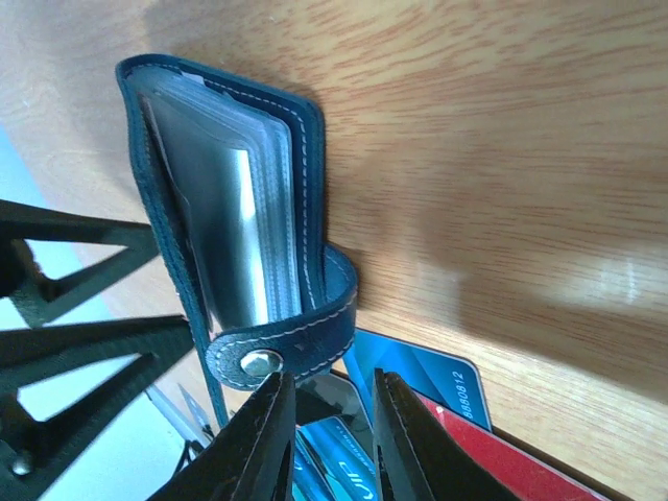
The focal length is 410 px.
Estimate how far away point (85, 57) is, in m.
0.18
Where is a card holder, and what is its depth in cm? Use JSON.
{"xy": [269, 127], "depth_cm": 9.4}
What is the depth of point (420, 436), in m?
0.06
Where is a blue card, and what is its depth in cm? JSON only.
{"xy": [446, 378], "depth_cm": 10.7}
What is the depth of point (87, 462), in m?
0.68
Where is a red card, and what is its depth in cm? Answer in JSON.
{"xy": [534, 480], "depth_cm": 10.0}
